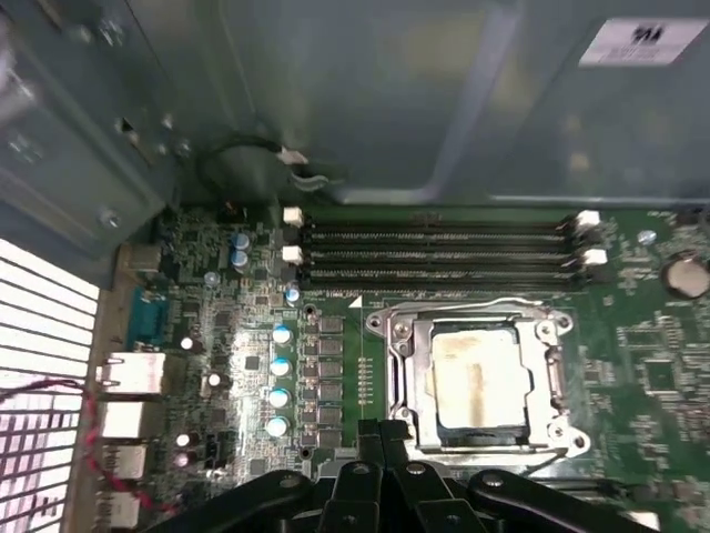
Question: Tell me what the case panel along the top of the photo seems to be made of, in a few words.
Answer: Grey sheet metal

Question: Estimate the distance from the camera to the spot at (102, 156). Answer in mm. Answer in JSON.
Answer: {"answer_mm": 141}

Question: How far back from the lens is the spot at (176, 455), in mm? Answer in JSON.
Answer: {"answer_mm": 191}

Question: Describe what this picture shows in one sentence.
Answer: A black gripper reaches in from the bottom edge over a green motherboard in an open metal computer case, with a processor in its socket below a row of black memory slots.

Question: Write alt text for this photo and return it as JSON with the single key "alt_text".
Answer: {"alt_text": "Top-down view of a green computer motherboard inside a metal case, with a processor socket, memory slots and a black gripper at the bottom edge."}

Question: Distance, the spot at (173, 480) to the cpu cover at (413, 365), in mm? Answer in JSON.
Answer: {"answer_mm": 120}

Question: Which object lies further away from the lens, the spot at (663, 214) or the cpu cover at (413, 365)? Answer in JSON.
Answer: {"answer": "spot at (663, 214)"}

